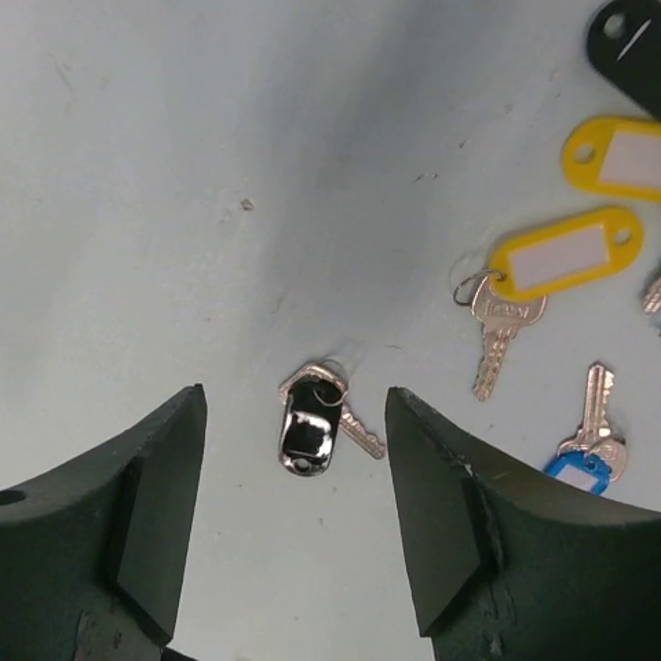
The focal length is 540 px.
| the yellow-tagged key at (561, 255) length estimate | 4.4 centimeters. |
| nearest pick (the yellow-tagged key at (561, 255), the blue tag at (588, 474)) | The yellow-tagged key. |
